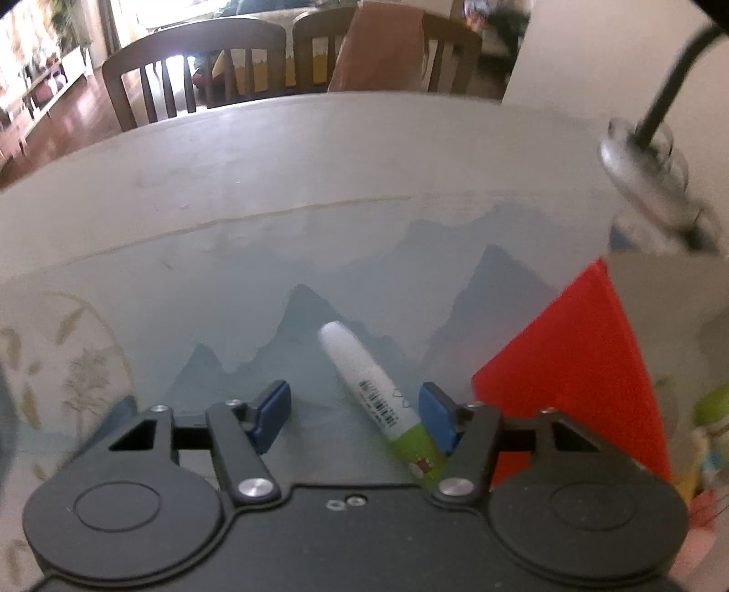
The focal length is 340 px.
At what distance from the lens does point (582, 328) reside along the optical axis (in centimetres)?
8.6

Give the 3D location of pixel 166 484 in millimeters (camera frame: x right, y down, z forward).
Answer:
(-37, 33, 51)

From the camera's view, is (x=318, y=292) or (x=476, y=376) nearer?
(x=476, y=376)

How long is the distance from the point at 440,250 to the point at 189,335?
0.532 feet

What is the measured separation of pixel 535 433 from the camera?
0.248 ft

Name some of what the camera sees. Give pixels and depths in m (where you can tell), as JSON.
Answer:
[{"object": "red box", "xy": [579, 378], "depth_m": 0.087}, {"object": "metal cable plug", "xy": [647, 191]}, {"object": "wall", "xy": [592, 68], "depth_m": 0.463}, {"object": "table", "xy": [319, 150], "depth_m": 0.256}]

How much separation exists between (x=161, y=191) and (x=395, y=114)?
23.0 centimetres

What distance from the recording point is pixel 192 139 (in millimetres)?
260

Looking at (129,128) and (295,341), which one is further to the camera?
(129,128)

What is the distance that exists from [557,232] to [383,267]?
157 millimetres

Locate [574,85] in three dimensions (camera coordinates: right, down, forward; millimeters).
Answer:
(504, -525, 535)

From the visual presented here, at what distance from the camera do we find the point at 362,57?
0.60 metres

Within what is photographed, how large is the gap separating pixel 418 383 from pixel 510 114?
0.36m

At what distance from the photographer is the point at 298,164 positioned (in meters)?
0.25

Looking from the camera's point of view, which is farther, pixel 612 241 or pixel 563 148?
pixel 563 148

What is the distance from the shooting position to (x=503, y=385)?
0.13 meters

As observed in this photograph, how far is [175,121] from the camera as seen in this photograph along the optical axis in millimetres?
278

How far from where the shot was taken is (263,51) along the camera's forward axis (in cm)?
50.9
